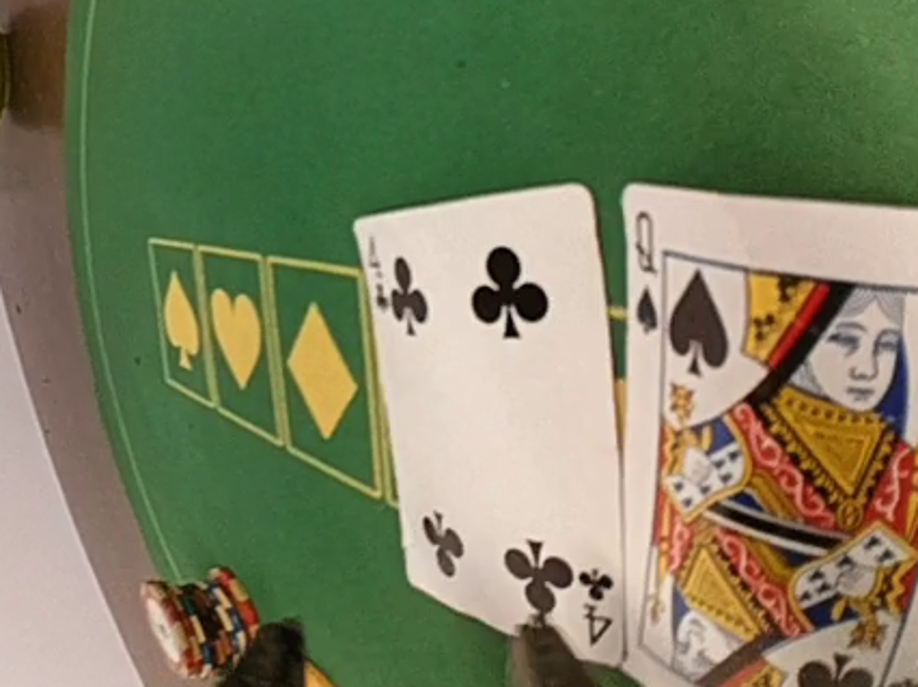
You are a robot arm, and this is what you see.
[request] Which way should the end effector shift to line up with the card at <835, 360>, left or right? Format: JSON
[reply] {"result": "right"}
